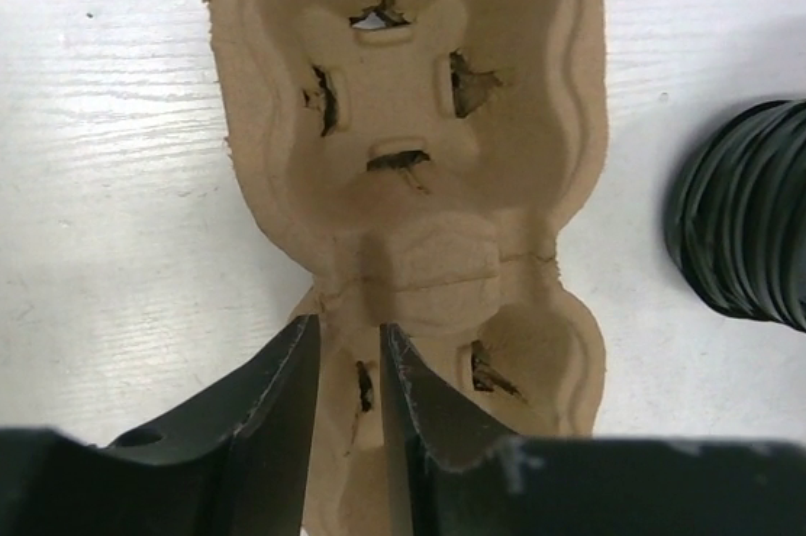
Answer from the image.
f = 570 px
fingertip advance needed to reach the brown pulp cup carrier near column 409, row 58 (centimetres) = 9.1
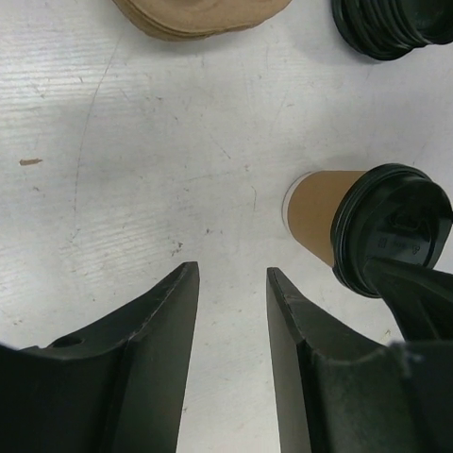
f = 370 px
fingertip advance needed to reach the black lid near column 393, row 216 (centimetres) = 6.6
